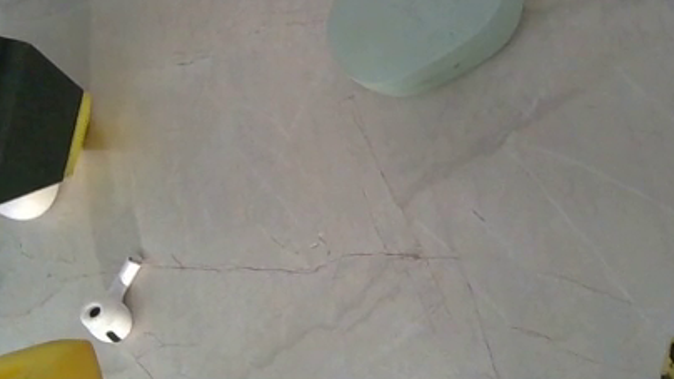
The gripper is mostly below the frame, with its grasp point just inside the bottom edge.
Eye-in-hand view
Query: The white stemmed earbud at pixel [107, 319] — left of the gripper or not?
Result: yep
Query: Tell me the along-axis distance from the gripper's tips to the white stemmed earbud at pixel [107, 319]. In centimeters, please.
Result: around 11.4 centimeters
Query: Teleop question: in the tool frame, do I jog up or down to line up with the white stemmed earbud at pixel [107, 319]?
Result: down
